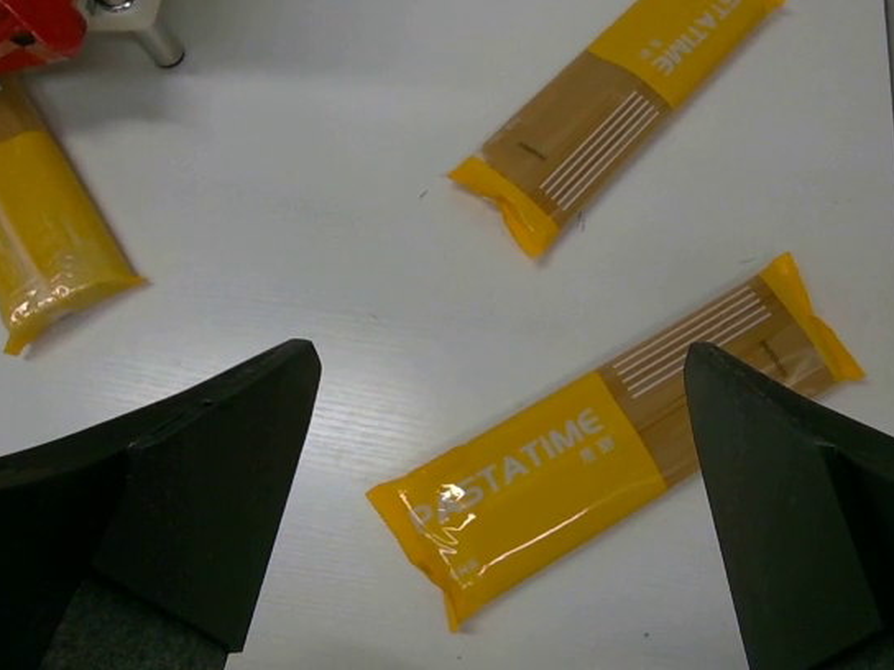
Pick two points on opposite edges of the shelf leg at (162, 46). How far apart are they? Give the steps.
Physical span ~ 3.4 cm
Opposite edges: (146, 27), (177, 63)
Span in pixels = sqrt((177 - 146)**2 + (63 - 27)**2) = 48 px
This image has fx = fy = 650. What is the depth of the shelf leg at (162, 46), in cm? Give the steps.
Distance from the camera = focal length * physical span / span in pixels = 650 * 3.4 / 48 = 46.0 cm
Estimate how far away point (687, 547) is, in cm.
39.2
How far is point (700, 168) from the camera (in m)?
0.48
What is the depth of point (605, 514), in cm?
38.4
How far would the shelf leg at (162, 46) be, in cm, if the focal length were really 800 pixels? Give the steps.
Distance from the camera = focal length * physical span / span in pixels = 800 * 3.4 / 48 = 56.7 cm
